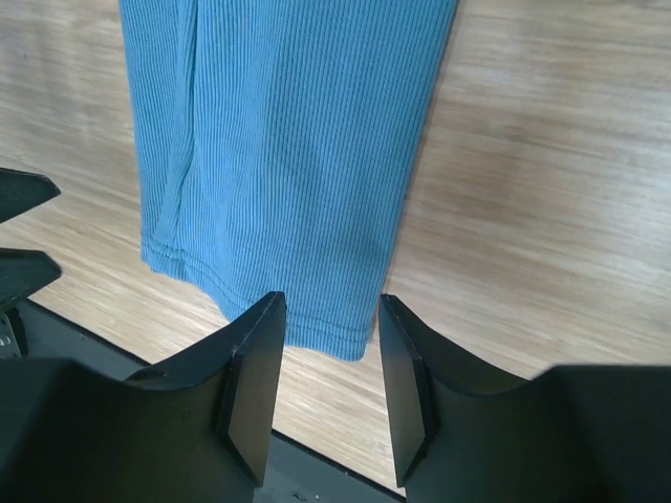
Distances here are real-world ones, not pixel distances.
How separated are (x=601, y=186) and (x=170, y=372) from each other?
13.2 centimetres

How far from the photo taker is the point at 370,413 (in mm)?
216

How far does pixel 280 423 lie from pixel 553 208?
0.201m

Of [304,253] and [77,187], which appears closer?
[304,253]

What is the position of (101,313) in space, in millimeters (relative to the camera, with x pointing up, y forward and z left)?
(-46, 300, 174)

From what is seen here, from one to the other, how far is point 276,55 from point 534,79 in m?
0.085

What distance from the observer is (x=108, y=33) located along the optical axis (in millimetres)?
192

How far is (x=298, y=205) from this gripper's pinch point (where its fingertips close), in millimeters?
41

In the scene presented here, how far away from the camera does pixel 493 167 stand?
14.0cm

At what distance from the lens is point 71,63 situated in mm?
210

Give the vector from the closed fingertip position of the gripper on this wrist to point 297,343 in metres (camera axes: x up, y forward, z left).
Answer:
(-0.026, 0.047, 0.016)

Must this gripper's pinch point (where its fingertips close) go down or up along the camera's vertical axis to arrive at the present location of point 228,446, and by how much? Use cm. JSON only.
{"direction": "down", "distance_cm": 1.8}

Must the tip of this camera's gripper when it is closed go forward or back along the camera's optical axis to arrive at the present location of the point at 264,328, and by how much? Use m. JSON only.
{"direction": "back", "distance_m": 0.043}

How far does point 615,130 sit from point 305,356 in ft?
0.553

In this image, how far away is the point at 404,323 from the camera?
0.109 meters

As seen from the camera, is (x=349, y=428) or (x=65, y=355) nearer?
(x=349, y=428)

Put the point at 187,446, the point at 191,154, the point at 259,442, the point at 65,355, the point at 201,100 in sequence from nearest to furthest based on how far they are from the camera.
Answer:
the point at 187,446 → the point at 259,442 → the point at 201,100 → the point at 191,154 → the point at 65,355

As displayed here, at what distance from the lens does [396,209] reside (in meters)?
0.158

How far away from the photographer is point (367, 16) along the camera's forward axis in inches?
5.07

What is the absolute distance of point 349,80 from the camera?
0.138 metres

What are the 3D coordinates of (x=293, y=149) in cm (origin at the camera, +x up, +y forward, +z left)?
(3.8, 15.4, 1.7)

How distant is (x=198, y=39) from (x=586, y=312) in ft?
0.583

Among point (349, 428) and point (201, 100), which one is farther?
point (349, 428)

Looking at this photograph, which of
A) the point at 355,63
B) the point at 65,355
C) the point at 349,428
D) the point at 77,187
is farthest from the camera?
the point at 65,355

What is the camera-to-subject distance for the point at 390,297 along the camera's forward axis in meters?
0.137

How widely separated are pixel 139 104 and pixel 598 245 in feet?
0.656

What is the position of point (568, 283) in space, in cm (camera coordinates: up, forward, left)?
(-1.1, 14.4, -8.2)
